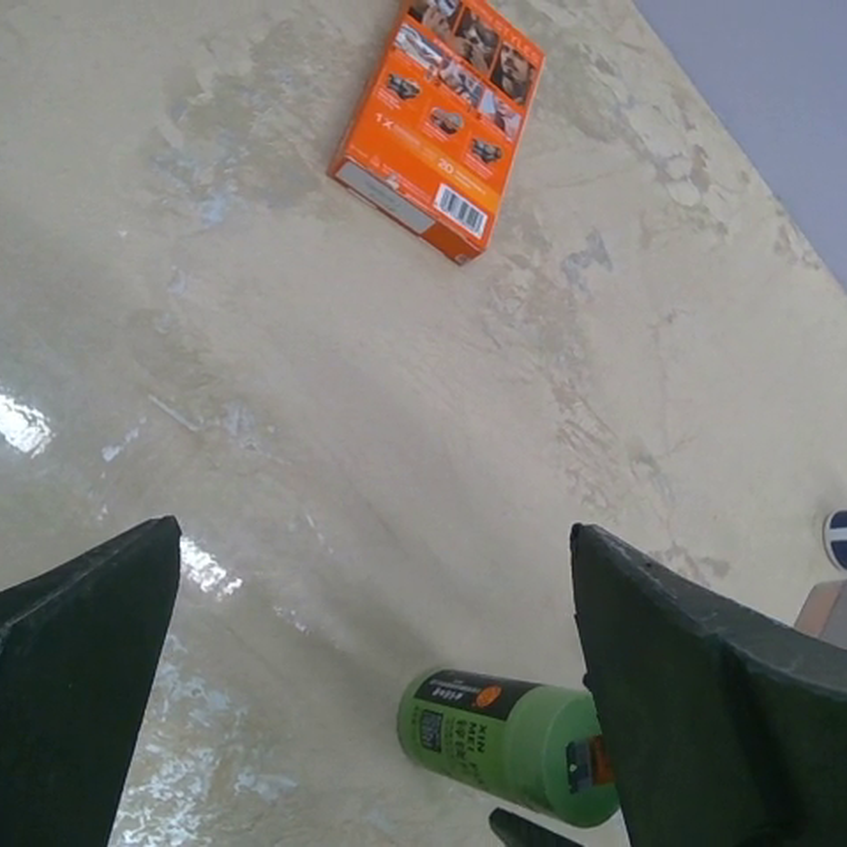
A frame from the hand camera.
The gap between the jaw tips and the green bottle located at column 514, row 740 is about 16.0 cm.
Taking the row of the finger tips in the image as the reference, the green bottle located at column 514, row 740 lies below it.
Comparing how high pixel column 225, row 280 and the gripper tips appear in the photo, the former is higher.
